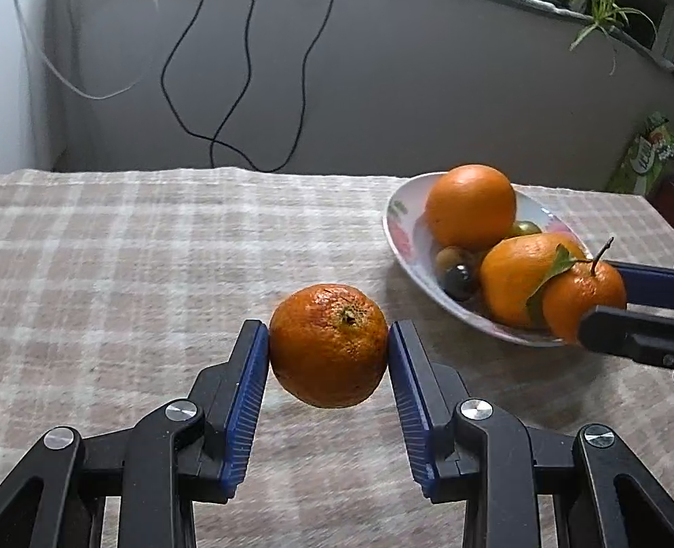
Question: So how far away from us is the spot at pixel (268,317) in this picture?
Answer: Around 24.7 centimetres.

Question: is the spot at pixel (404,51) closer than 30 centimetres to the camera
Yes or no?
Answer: No

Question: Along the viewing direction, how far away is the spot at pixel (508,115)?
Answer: Around 68.4 centimetres.

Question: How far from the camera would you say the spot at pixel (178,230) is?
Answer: The depth is 28.0 centimetres.

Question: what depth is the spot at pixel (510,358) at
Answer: Approximately 25.4 centimetres.

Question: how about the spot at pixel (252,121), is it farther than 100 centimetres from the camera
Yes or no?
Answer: No

